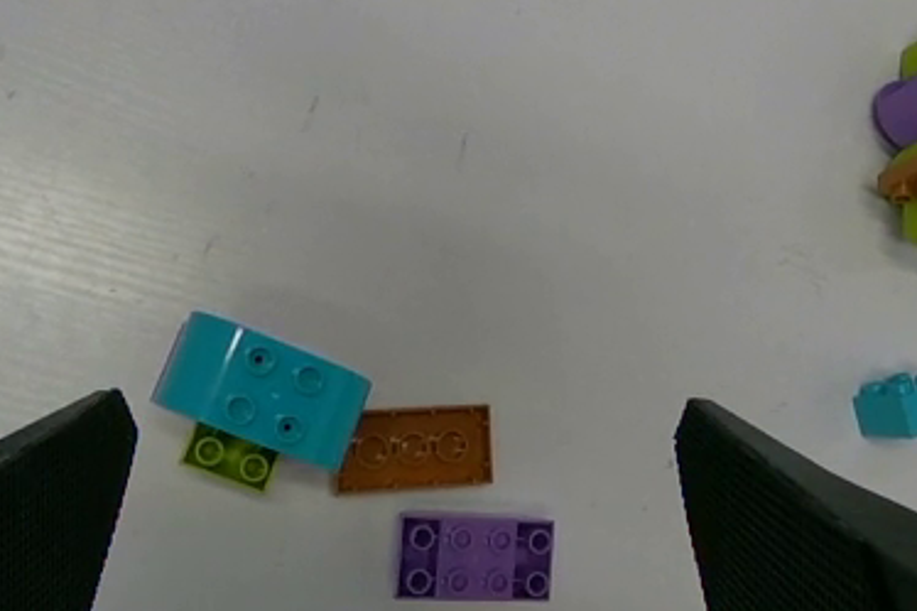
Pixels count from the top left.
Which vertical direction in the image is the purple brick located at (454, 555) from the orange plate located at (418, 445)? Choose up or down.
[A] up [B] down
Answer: [B]
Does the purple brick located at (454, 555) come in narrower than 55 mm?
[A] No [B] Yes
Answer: [B]
